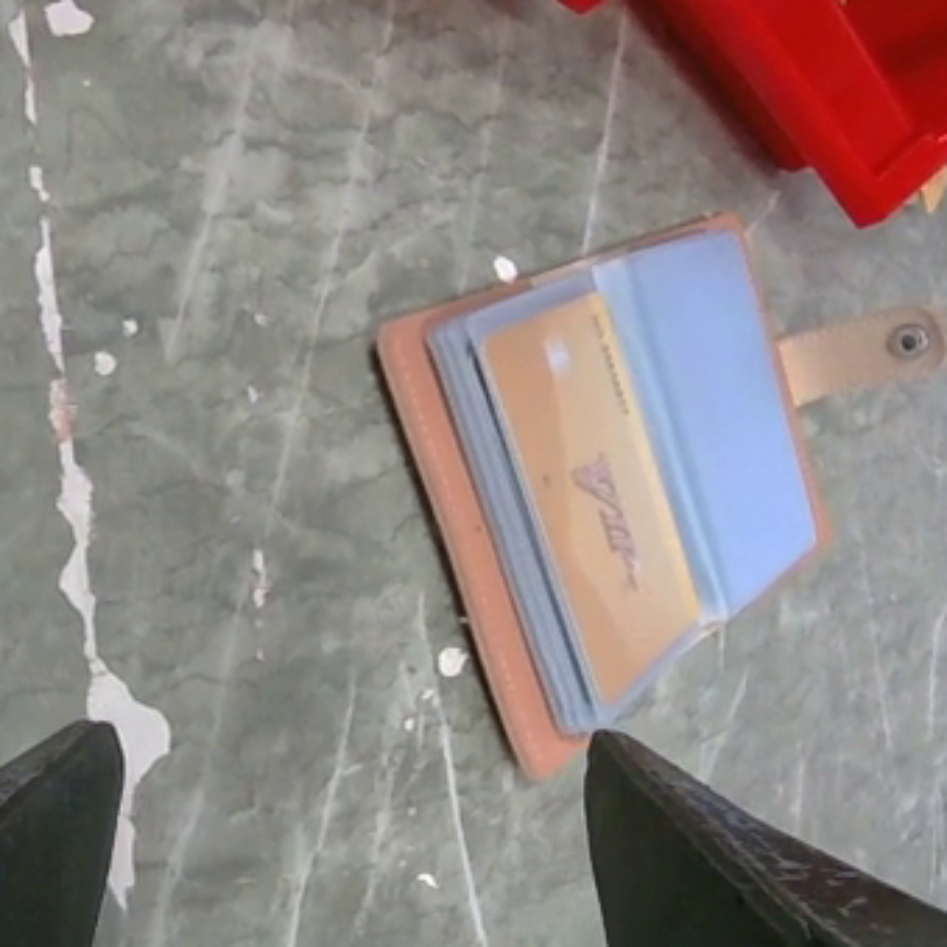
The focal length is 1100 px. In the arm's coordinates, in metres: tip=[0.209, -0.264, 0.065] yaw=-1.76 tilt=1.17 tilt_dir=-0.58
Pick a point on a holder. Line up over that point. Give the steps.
Holder: pixel (495, 568)
Where the gripper would land: (160, 764)
Error right in the image ≈ 0.075 m
Error up in the image ≈ 0.044 m
Image right, in the arm's axes = (cos(yaw), sin(yaw)) = (cos(-1.76), sin(-1.76)) = (-0.188, -0.982)
Image up, in the arm's axes = (-sin(yaw), cos(yaw)) = (0.982, -0.188)
Move = error right * image right + error up * image up = 0.075 * (-0.188, -0.982) + 0.044 * (0.982, -0.188) = (0.029, -0.082) m
Target = tip + move = (0.209, -0.264) + (0.029, -0.082) = (0.238, -0.346) m
Distance to move = sqrt(0.029^2 + (-0.082)^2) = 0.087 m
Lined up before moving (within 0.02 m)? 0.087 >= 0.02, so no
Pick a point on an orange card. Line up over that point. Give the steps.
Orange card: pixel (593, 490)
Where the gripper would land: (160, 764)
Error right in the image ≈ 0.099 m
Error up in the image ≈ 0.064 m
Image right, in the arm's axes = (cos(yaw), sin(yaw)) = (cos(-1.76), sin(-1.76)) = (-0.188, -0.982)
Image up, in the arm's axes = (-sin(yaw), cos(yaw)) = (0.982, -0.188)
Move = error right * image right + error up * image up = 0.099 * (-0.188, -0.982) + 0.064 * (0.982, -0.188) = (0.044, -0.109) m
Target = tip + move = (0.209, -0.264) + (0.044, -0.109) = (0.253, -0.373) m
Distance to move = sqrt(0.044^2 + (-0.109)^2) = 0.118 m
Lined up before moving (within 0.02 m)? 0.118 >= 0.02, so no
